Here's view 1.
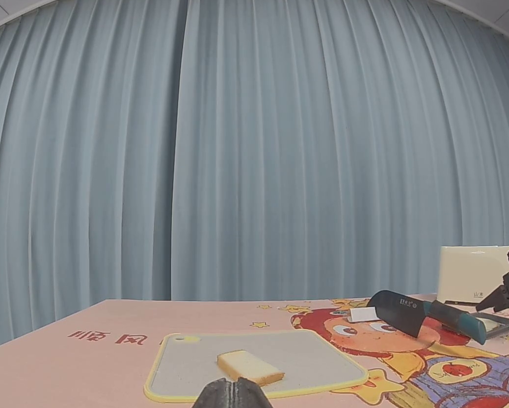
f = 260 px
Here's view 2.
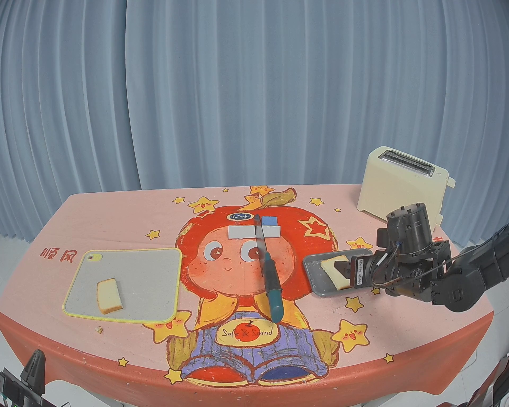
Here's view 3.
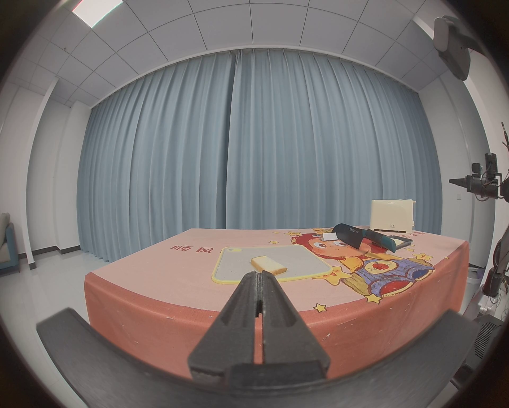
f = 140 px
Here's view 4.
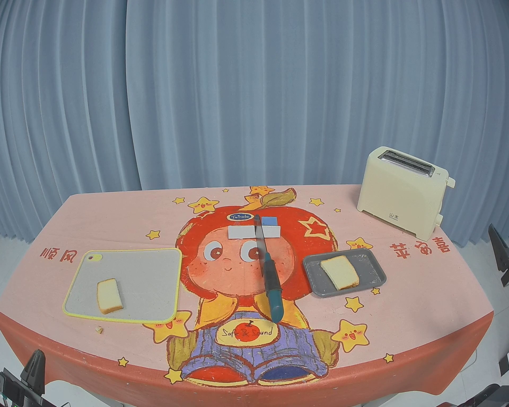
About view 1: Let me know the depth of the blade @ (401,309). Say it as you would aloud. Forty-two centimetres.
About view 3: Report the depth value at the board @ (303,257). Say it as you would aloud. Thirty-four centimetres.
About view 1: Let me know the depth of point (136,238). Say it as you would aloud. One hundred sixteen centimetres.
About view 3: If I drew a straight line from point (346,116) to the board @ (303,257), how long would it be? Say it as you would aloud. One hundred sixty centimetres.
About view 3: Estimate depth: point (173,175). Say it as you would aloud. One hundred twenty-seven centimetres.
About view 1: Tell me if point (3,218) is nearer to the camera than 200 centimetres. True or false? True.
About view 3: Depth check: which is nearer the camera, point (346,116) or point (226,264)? Point (226,264).
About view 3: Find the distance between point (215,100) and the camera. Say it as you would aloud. One hundred twenty-two centimetres.
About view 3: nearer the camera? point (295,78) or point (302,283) Point (302,283).
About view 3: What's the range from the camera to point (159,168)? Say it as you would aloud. One hundred twenty-seven centimetres.
